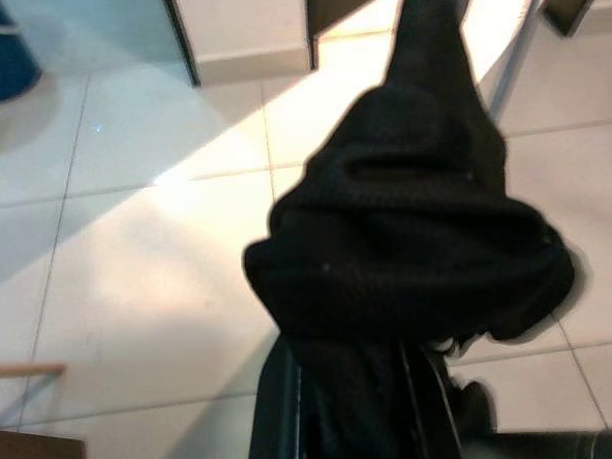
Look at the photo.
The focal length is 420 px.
Distance from camera to the spot at pixel (397, 190): does it exceed 200 mm?
No.
What's the depth to the spot at pixel (70, 278)? Report lengths in millimetres. Just the number.
981
Please tell me the depth of the spot at pixel (338, 167) as seen from the camera. Report lengths in millimetres. Just the number.
70
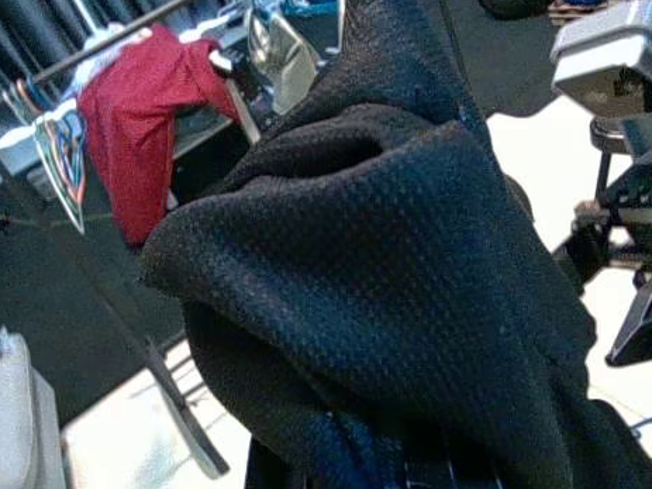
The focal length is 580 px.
Distance from camera to the spot at pixel (341, 261): does it exceed 100 mm?
No.
What's the depth to the spot at pixel (321, 400)? Report lengths in millimetres. Just the number.
65
Please tell me the depth of the spot at pixel (358, 322) as seen from the camera. Report lengths in millimetres. Just the number.
61
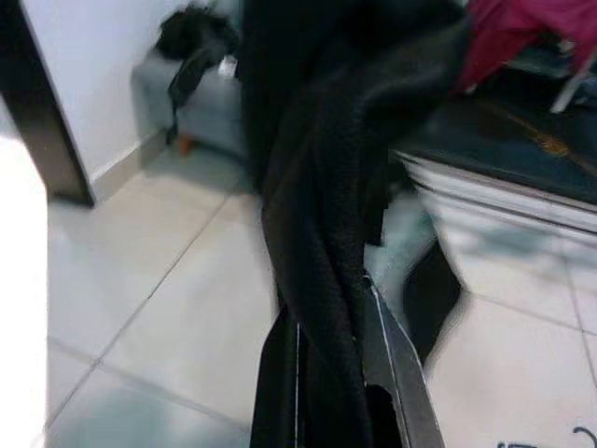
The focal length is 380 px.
Distance from camera to the spot at pixel (583, 305): does it exceed 600 mm?
Yes.
What's the depth to the spot at pixel (294, 393)? Report lengths in millimetres. Just the number.
68
Please tell me the depth of the spot at pixel (95, 170) as seen from the camera. Report lengths in millimetres. Just the number.
1113
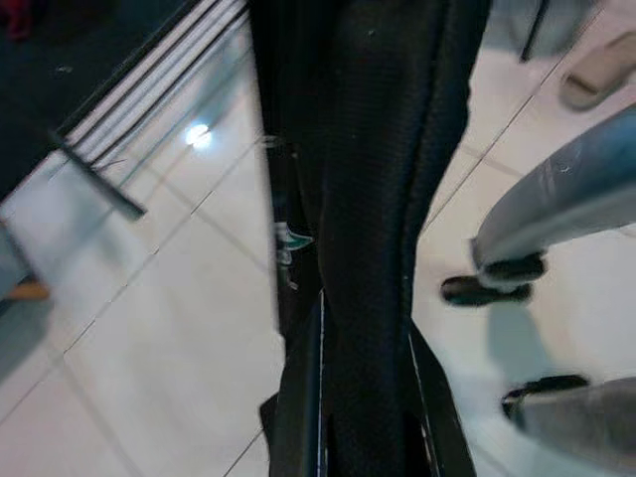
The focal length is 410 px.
Distance from camera to the spot at pixel (585, 81): does it exceed 2000 mm?
No.
What's the depth to the spot at pixel (79, 376)? Report lengths in millimetres. Just the number.
1006
Please tell me the depth of the spot at pixel (356, 453) as seen from the camera. Report lengths in millimetres. Just the number.
66
